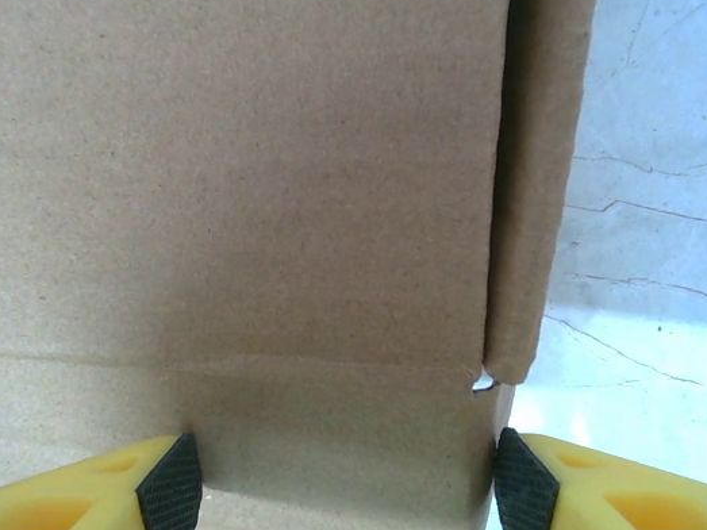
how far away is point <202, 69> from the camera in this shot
7.7 centimetres
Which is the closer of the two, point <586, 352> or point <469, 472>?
point <469, 472>
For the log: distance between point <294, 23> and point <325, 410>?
6.3 centimetres
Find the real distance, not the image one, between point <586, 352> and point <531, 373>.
1.3 centimetres
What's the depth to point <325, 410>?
9.3 centimetres
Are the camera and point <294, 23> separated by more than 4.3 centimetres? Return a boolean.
true
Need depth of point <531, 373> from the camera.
12.9 centimetres
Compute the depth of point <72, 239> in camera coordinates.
9.0 centimetres
